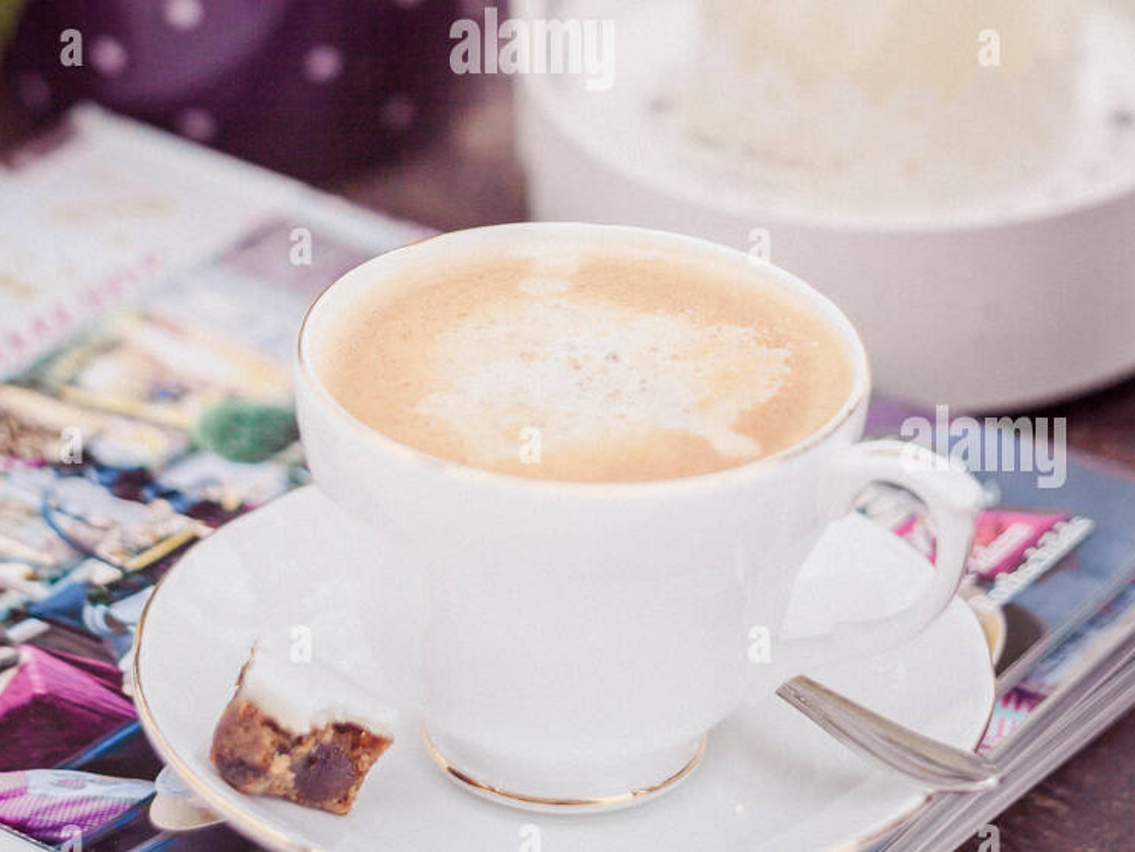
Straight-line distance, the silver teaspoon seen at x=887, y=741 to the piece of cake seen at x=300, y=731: 10.4 centimetres.
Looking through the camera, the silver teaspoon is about 63.0 centimetres away.
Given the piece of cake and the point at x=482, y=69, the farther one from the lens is the point at x=482, y=69.
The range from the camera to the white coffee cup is 59.9 centimetres.
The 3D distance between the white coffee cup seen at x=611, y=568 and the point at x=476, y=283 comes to 7.7 centimetres.
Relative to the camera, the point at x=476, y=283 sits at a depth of 65.7 centimetres.
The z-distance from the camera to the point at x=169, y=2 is 87.4 centimetres.
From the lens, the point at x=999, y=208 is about 77.7 centimetres away.
